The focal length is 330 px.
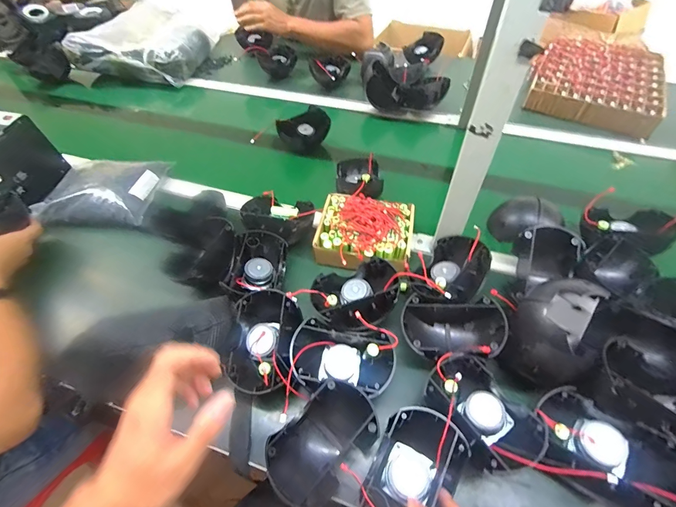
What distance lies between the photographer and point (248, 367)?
475 mm

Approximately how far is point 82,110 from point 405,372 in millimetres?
1409

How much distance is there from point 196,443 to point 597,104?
1.07m

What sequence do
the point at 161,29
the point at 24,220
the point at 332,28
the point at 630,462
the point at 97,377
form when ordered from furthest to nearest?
the point at 161,29 → the point at 332,28 → the point at 24,220 → the point at 97,377 → the point at 630,462

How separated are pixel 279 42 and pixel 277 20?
0.07 metres

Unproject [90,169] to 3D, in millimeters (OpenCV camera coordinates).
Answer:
(-558, -190, 754)

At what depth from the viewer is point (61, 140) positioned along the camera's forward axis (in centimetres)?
125.4

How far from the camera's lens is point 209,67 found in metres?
1.12

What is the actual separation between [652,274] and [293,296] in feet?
1.80

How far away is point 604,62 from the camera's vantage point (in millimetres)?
967

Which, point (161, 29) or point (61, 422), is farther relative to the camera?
point (161, 29)

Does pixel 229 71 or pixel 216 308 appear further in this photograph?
pixel 229 71

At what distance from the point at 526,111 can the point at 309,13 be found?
0.83m

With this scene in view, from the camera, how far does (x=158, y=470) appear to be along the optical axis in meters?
0.27

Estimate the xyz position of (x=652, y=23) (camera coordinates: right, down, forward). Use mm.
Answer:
(1594, -1163, 1691)

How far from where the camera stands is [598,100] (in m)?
0.84

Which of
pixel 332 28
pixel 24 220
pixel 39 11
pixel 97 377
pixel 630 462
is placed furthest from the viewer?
pixel 39 11

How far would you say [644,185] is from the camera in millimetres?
960

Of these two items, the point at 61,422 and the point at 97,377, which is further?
the point at 61,422

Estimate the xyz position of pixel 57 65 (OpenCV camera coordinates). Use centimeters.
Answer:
(-95.3, -63.9, 113.4)

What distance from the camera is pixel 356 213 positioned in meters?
0.58

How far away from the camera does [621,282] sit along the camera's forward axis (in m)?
0.53

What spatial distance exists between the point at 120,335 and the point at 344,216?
40.4 centimetres
